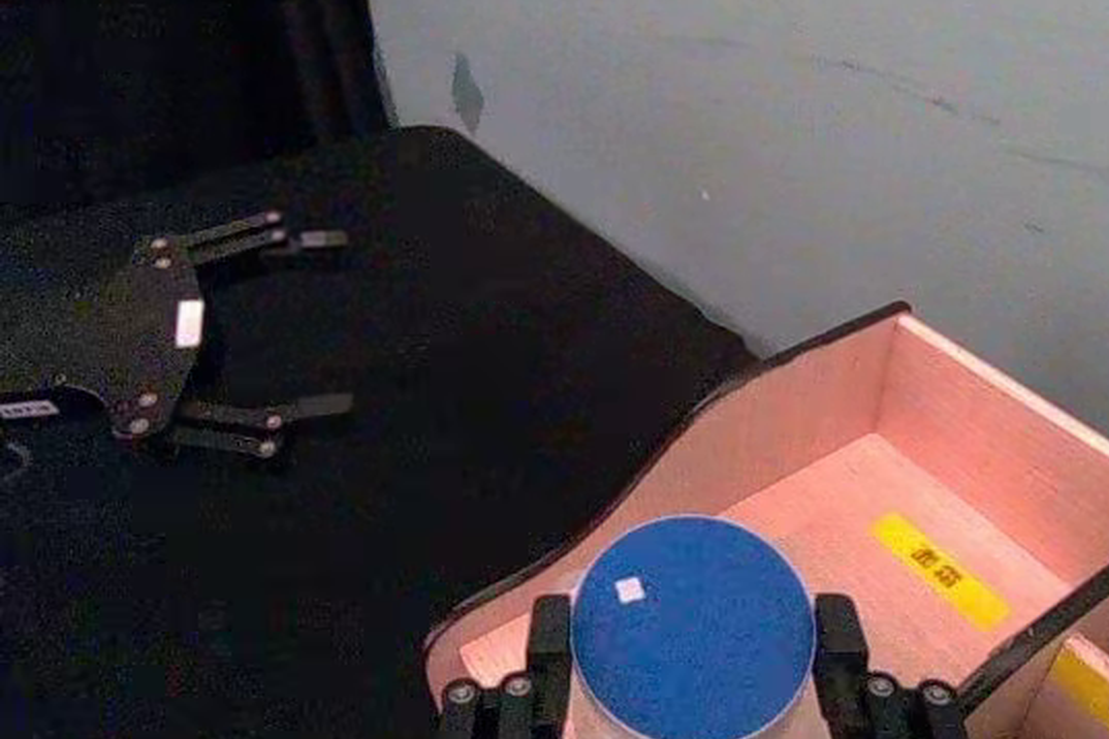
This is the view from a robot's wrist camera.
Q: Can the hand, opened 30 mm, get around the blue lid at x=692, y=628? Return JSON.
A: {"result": false}
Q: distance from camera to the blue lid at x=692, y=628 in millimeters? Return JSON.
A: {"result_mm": 152}
